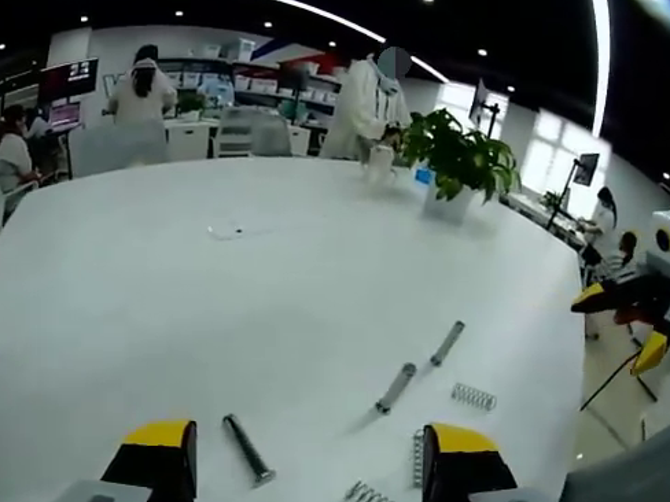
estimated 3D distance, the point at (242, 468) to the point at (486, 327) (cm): 37.9
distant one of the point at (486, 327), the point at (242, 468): point at (486, 327)
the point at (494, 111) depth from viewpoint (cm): 181.8
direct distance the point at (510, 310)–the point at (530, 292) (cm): 16.6
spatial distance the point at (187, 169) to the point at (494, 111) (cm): 214.1
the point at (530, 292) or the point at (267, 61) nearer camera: point at (530, 292)
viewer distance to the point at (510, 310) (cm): 45.3
